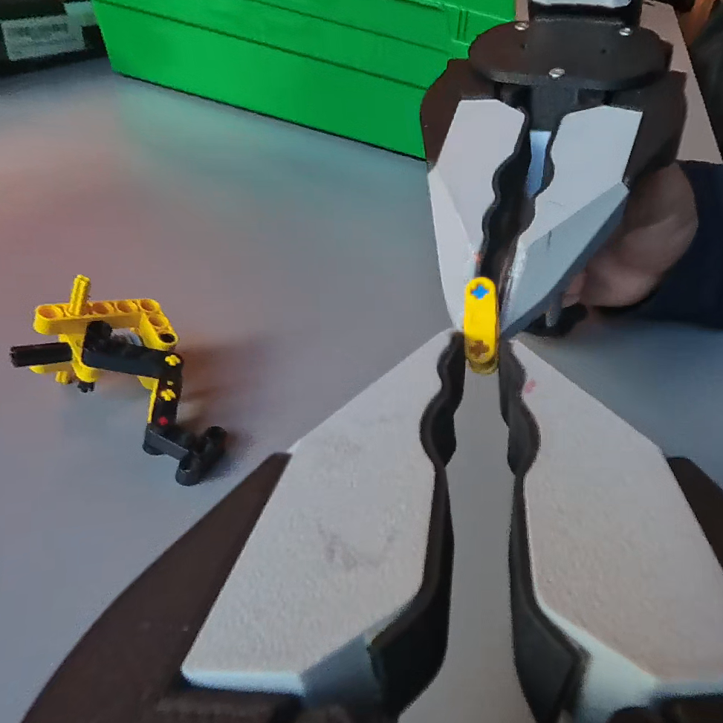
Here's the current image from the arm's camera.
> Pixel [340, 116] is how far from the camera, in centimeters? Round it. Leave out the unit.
48
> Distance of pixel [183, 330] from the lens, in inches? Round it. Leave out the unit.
11
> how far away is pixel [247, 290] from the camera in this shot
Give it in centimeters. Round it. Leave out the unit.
32
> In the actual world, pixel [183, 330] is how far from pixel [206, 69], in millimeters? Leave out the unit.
295
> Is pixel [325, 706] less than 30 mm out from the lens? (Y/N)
N
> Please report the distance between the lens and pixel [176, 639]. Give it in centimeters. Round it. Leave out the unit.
7
